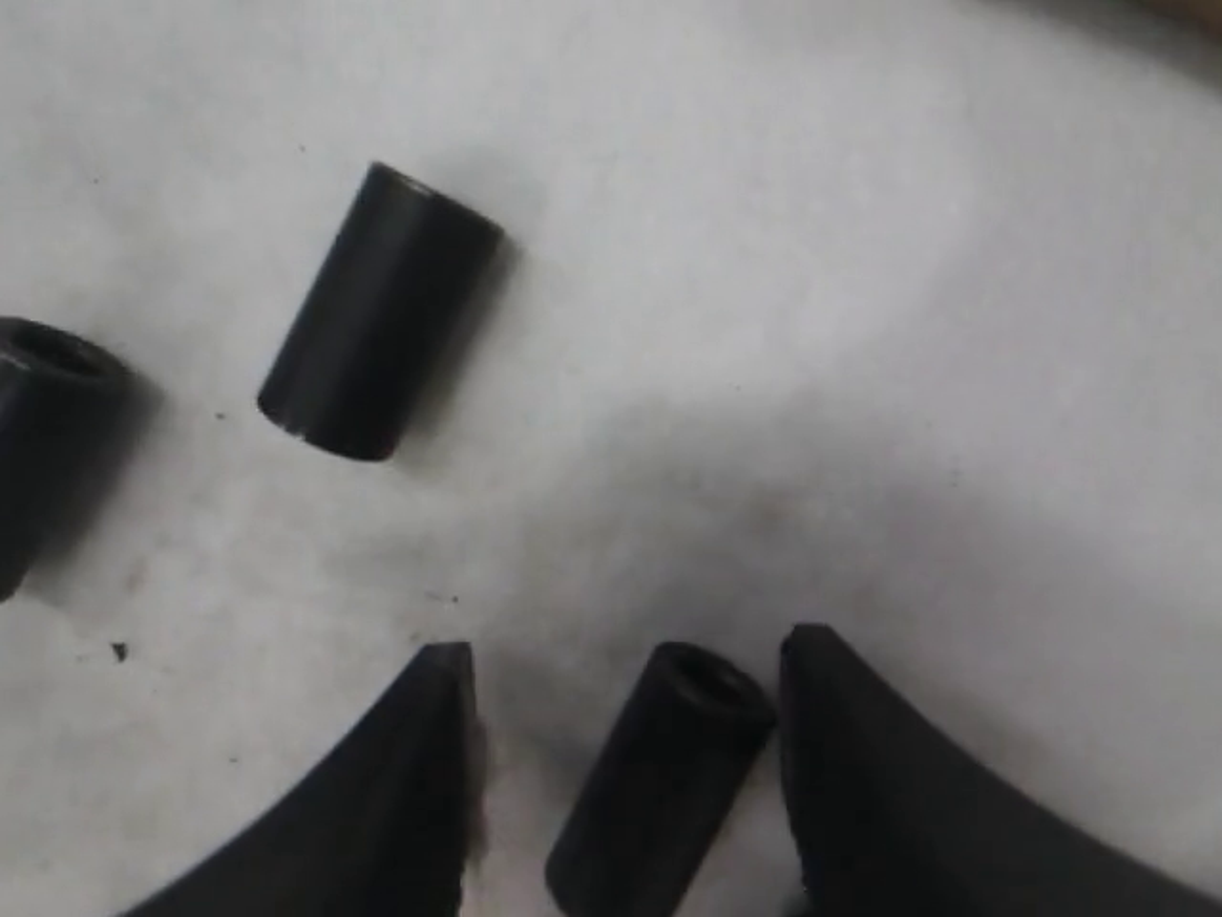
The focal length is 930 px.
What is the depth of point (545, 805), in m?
0.125
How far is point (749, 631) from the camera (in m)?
0.121
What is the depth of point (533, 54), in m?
0.109
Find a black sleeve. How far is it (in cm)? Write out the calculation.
Location: (661, 776)
Opposite edges: (598, 762), (721, 828)
Size in the image = sqrt((721 - 598)^2 + (828 - 762)^2) = 140 px
Real size ≈ 1.7 cm
Depth = focal length * real size / size in the image = 930 * 1.7 / 140 = 11.3 cm
